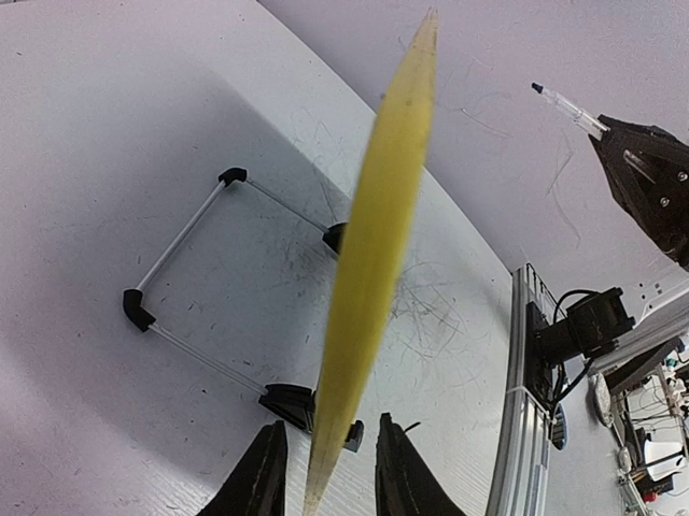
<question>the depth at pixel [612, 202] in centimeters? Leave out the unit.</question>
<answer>50.6</answer>
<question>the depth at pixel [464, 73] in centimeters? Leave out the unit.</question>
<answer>52.6</answer>
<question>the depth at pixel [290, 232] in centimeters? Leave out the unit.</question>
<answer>31.0</answer>
